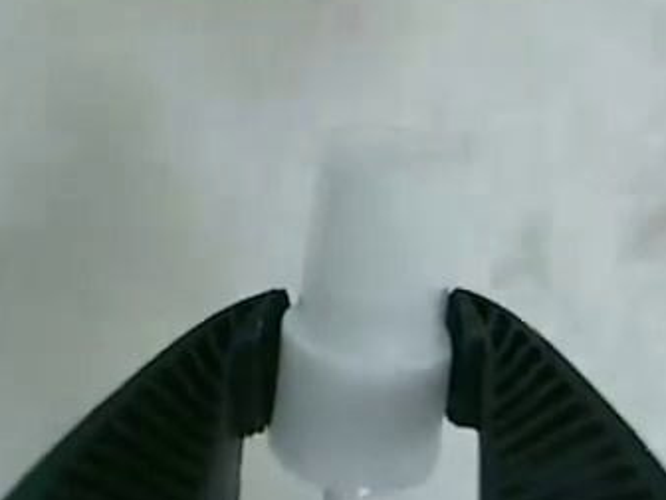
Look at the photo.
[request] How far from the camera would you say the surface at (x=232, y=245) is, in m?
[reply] 0.183 metres from the camera.
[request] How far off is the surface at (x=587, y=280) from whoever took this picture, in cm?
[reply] Approximately 18.1 centimetres.
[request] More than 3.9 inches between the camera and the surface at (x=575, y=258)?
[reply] Yes.
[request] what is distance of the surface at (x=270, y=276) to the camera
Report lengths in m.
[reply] The surface at (x=270, y=276) sits about 0.185 metres away.
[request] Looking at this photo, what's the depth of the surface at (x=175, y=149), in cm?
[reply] Looks like 17.8 centimetres.
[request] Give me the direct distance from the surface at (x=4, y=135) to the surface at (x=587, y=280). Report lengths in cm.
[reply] Around 12.0 centimetres.
